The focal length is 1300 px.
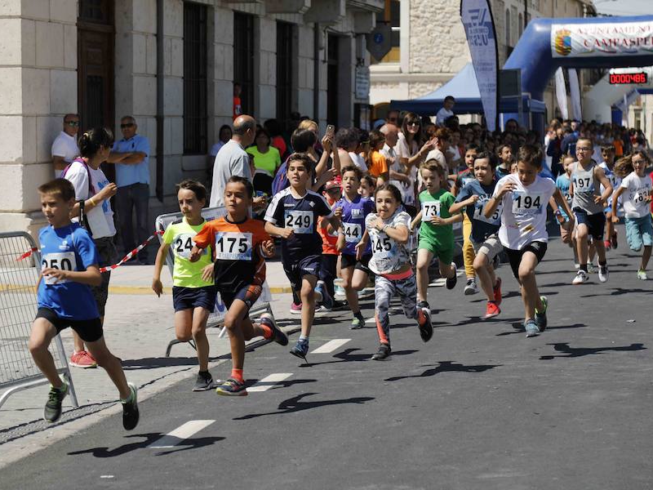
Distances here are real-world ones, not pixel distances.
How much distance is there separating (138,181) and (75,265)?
10.1m

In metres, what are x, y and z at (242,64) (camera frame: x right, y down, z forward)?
(-1.50, -3.24, 23.40)

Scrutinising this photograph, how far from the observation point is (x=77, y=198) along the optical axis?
32.8ft

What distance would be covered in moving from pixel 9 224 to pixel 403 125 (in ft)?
18.5

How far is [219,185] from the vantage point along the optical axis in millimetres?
13381

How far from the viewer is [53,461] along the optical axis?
695 cm

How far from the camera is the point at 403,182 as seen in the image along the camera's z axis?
16502mm

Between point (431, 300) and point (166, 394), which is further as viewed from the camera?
point (431, 300)

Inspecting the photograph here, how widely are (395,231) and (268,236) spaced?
150cm

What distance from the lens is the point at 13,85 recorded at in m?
15.8

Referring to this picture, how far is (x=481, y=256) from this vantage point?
466 inches

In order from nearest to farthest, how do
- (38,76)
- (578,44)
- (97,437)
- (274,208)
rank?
(97,437)
(274,208)
(38,76)
(578,44)

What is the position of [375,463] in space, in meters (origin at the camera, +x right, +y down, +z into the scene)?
(0.25, 1.12, 6.67)

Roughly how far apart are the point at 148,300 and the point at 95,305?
6084 millimetres

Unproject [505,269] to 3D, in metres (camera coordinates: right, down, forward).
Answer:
(2.29, 0.32, 16.69)

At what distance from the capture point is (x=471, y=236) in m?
13.8

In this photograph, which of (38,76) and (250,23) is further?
(250,23)

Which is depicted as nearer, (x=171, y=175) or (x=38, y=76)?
(x=38, y=76)

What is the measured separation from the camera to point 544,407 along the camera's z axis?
8010 mm

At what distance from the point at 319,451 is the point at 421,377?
2307 millimetres

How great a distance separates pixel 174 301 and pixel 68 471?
2487 mm

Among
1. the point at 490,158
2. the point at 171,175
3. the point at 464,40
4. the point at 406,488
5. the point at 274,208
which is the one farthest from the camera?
the point at 464,40

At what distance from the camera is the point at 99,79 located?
18.5 meters
